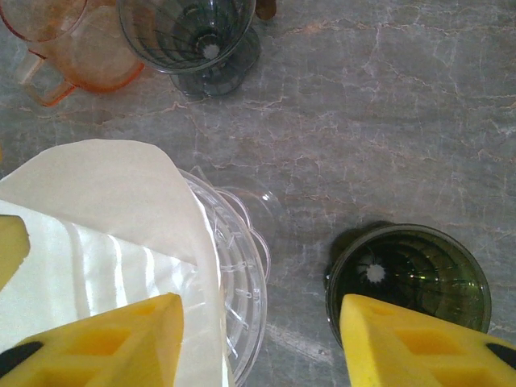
Q1. For someone opposite the camera, to bring the grey dripper at [193, 32] closer to the orange cup, should I say move it to your left or right?
A1. right

Q2. Suppose this photo were printed on window glass so it reads correctly from indoors. Seen from outdoors, is the grey dripper at [193, 32] to the right or left of the orange cup?
A2. left

Q3. If a loop walks image rows from top to bottom, which of the green dripper at [407, 283] or the grey dripper at [193, 32] does it hit first?
A3. the grey dripper

Q4. Would a line sliding down from the top of the photo reach the green dripper at [407, 283] before the orange cup?
A4. no

Q5. To push the green dripper at [407, 283] off the nearer of the photo's left and right edges, which side of it do I poke, right or left?
A5. left

